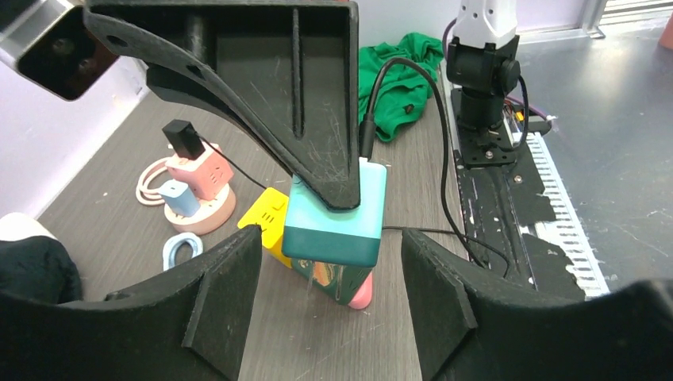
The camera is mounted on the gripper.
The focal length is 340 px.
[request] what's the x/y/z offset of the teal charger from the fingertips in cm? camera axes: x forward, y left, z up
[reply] (-1.1, 0.1, 0.0)
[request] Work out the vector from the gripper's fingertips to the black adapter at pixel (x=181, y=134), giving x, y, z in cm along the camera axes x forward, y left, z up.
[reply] (29.6, 20.0, 9.4)
